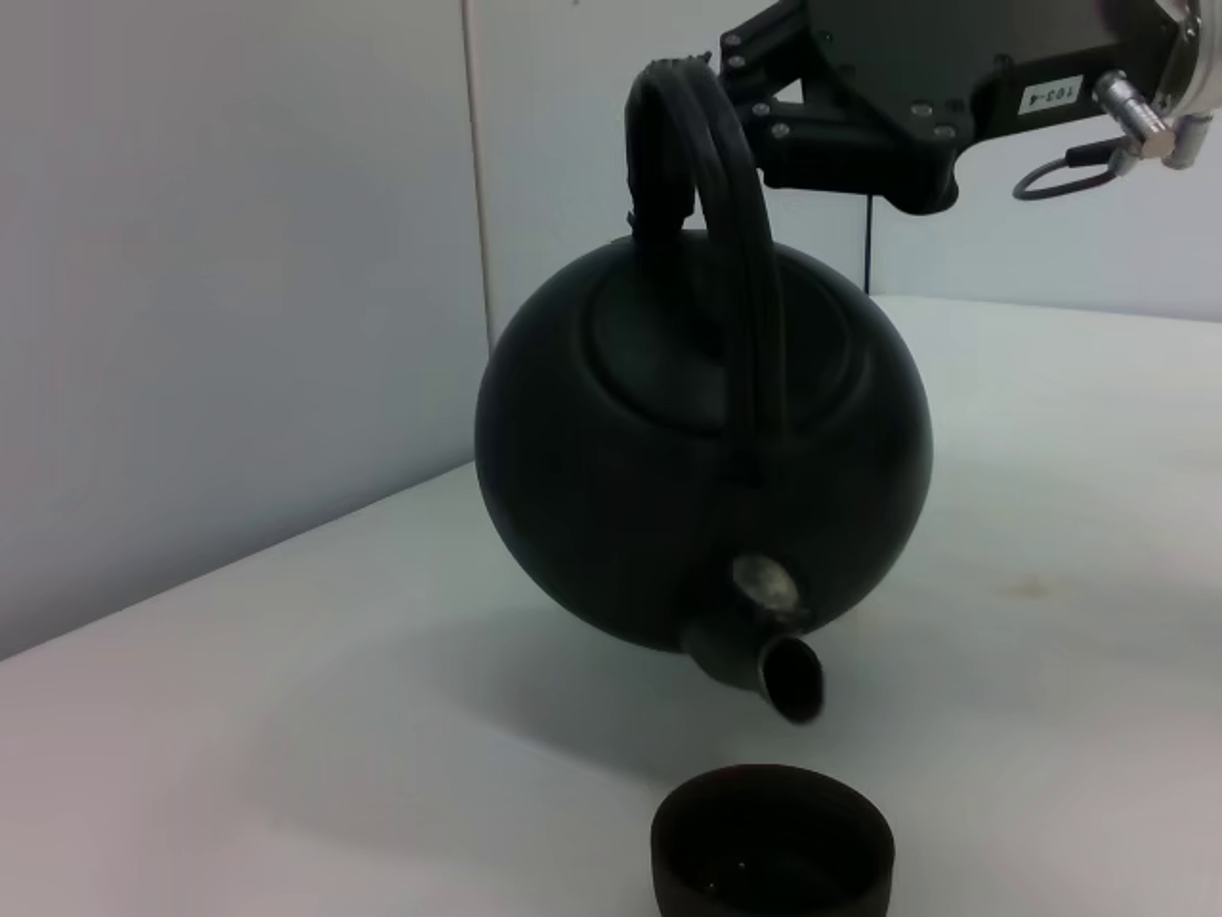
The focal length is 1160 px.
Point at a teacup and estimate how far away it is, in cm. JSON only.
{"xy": [774, 849], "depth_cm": 27.6}
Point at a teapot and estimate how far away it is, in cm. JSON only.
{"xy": [703, 469], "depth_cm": 26.8}
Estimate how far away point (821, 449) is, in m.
0.271
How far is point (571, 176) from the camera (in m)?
0.591
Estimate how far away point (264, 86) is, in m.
0.446
